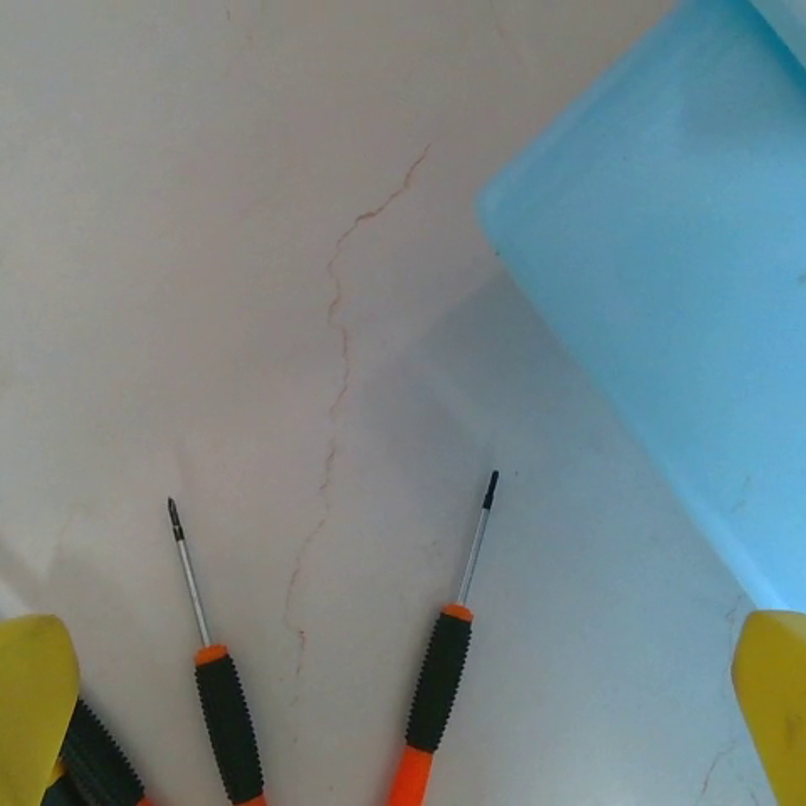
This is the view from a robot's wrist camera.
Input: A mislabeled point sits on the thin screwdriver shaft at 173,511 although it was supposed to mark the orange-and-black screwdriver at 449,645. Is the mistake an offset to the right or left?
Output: Left
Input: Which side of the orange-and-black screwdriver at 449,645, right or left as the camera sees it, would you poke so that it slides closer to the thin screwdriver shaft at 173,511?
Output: Right
